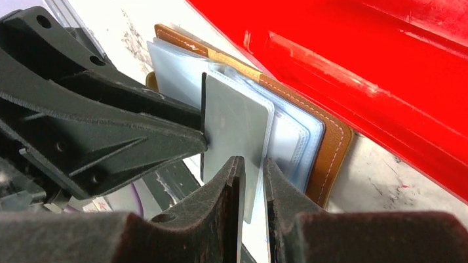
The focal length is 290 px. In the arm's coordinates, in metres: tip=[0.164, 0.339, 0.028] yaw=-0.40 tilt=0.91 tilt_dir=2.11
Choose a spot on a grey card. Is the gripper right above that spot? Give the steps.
Grey card: at (238, 111)
Spot straight below the gripper: (278, 150)
Offset right in the picture ≈ -0.016 m
Offset up in the picture ≈ 0.023 m
Picture right, in the arm's axes = (cos(yaw), sin(yaw)) = (cos(-0.40), sin(-0.40)) = (0.921, -0.389)
Picture up, in the arm's axes = (-sin(yaw), cos(yaw)) = (0.389, 0.921)
Move = offset right × picture right + offset up × picture up = -0.016 × (0.921, -0.389) + 0.023 × (0.389, 0.921) = (-0.006, 0.027) m
Goal = tip + move = (0.164, 0.339) + (-0.006, 0.027) = (0.158, 0.366) m
Distance to move = √((-0.006)² + 0.027²) = 0.028 m
Lined up (within 0.02 m)? 0.028 ≥ 0.02, so no
